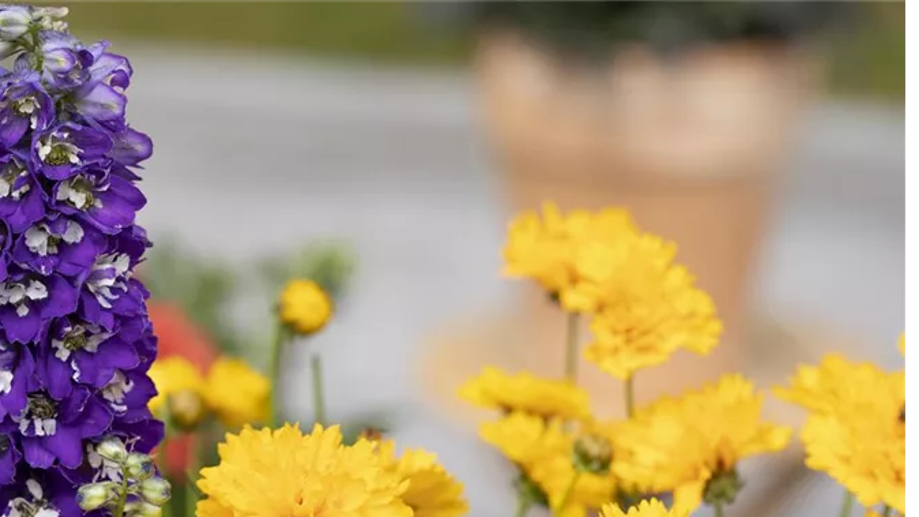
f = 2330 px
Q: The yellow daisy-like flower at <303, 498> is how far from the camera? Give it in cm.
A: 57.2 centimeters
